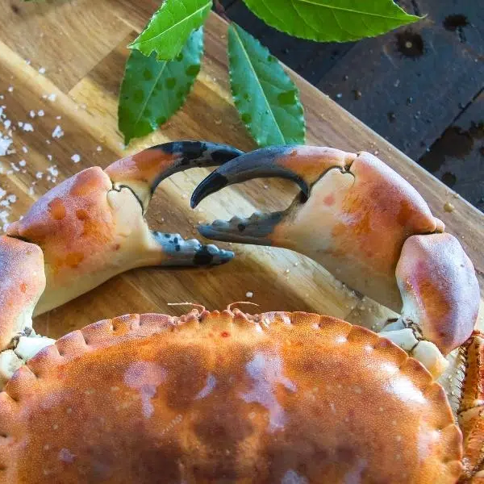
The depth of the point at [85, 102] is 0.392 m.
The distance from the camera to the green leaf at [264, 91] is 0.378 m.
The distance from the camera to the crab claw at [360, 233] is 0.329 m.
